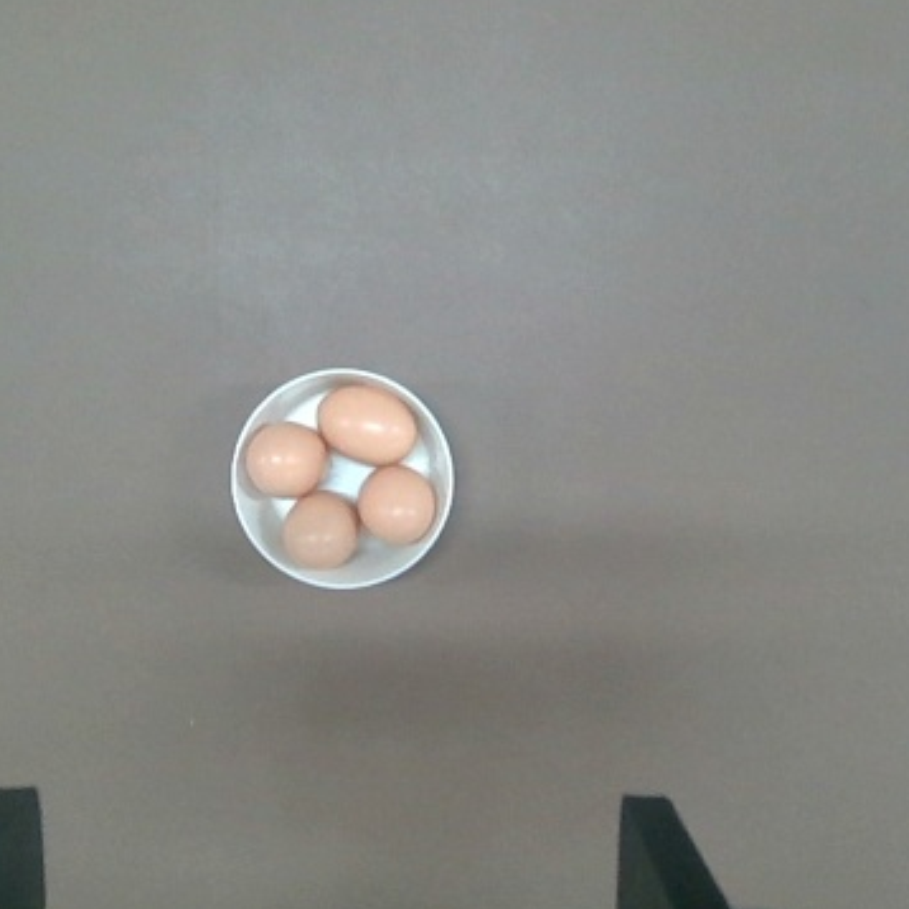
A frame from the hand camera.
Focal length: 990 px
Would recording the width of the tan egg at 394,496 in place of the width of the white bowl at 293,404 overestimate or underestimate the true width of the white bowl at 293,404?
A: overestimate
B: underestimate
B
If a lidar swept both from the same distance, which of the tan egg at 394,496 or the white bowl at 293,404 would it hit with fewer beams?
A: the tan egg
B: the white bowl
A
